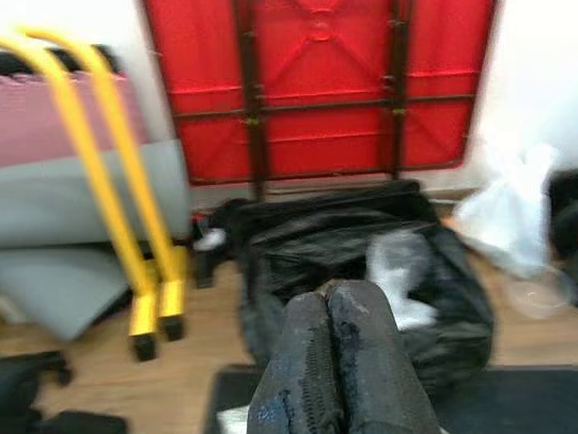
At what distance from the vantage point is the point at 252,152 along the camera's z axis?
1165 millimetres

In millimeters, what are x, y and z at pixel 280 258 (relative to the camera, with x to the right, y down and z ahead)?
(-17, 86, 906)

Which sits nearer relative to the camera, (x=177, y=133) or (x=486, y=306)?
(x=486, y=306)

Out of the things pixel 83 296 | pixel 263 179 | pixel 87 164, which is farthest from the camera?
pixel 263 179

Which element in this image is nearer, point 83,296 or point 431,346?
point 431,346

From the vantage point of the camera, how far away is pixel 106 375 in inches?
39.99

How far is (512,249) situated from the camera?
3.704 ft

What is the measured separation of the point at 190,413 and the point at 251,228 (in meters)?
0.419

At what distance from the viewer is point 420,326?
82.5 centimetres

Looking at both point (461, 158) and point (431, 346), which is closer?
point (431, 346)

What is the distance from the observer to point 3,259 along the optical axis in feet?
3.310

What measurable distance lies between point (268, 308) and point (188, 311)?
16.86 inches

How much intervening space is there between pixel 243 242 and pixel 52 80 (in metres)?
0.475

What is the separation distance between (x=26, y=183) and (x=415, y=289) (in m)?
0.913

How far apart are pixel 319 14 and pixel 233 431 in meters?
0.933

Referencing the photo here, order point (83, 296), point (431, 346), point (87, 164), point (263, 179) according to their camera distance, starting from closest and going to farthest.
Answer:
point (431, 346)
point (87, 164)
point (83, 296)
point (263, 179)

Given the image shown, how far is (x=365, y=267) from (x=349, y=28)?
22.36 inches

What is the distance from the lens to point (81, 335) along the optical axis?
1.122 m

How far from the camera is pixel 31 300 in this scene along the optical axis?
1015 mm

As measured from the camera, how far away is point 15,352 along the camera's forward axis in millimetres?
1094

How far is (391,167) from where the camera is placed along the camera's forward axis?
3.950 feet

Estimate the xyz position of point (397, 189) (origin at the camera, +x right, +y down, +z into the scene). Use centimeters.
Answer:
(25.3, -6.3, 99.9)

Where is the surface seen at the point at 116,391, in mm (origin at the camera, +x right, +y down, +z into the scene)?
(-389, 396, 979)
